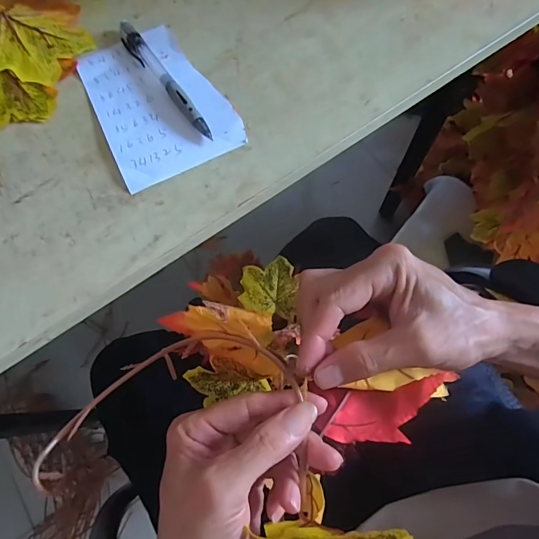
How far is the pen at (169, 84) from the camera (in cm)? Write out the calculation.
Edge pixels: (120, 22), (212, 140)
True span across the line of sight ≈ 11.5 cm
Span in the image = √((212 - 120)² + (140 - 22)²) = 150 px
Focal length ≈ 400 px
Distance = focal length × true span / span in the image = 400 × 11.5 / 150 = 30.7 cm
